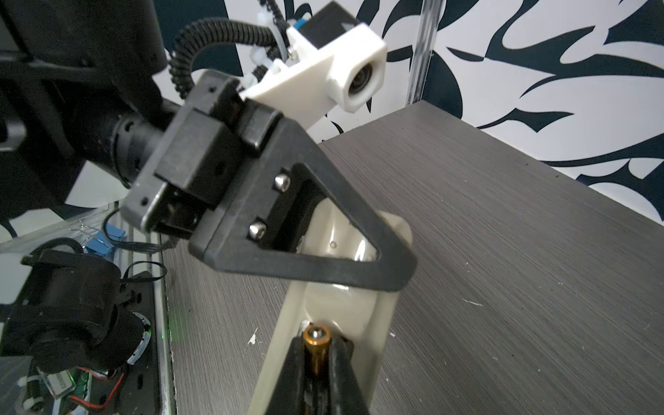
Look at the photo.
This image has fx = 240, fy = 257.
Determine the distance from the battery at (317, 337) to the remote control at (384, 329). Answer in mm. 33
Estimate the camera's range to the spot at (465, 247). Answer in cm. 38.3
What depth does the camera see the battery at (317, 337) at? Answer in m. 0.085
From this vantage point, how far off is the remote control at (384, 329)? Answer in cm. 10.2
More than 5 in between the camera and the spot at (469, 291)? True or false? True.
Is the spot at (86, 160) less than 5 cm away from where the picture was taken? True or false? False.
